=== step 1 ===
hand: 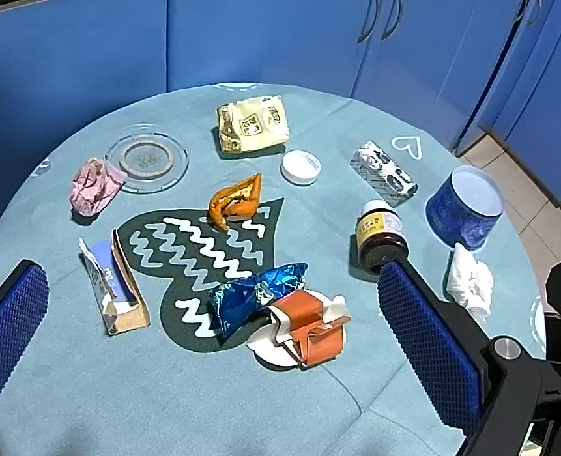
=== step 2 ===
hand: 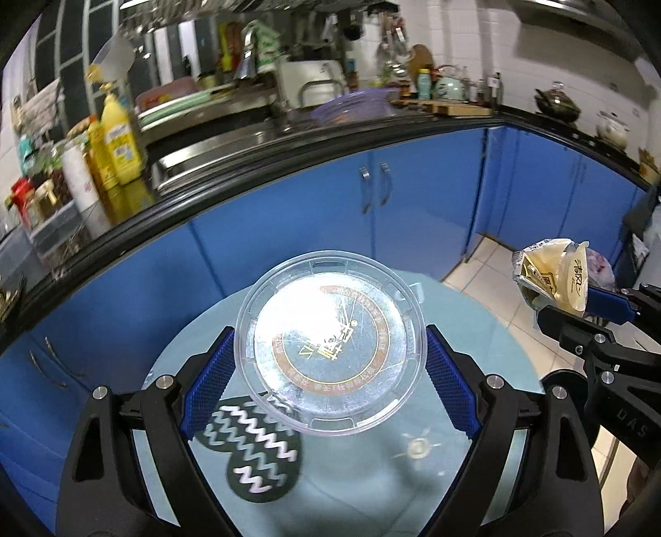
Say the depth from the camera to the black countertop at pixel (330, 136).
approx. 0.437m
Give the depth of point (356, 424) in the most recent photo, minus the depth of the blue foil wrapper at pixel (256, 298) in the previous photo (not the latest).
-0.201m
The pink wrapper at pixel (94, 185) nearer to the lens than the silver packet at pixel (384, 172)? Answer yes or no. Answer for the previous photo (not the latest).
yes
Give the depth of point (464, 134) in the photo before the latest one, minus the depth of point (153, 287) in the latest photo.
1.000m
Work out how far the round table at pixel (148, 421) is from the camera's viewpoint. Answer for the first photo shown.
approx. 0.247m
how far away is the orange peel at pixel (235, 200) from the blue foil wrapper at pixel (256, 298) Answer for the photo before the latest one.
approx. 0.112m
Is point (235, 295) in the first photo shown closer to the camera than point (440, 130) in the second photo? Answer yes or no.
yes
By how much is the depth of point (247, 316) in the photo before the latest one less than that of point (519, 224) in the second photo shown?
0.869m
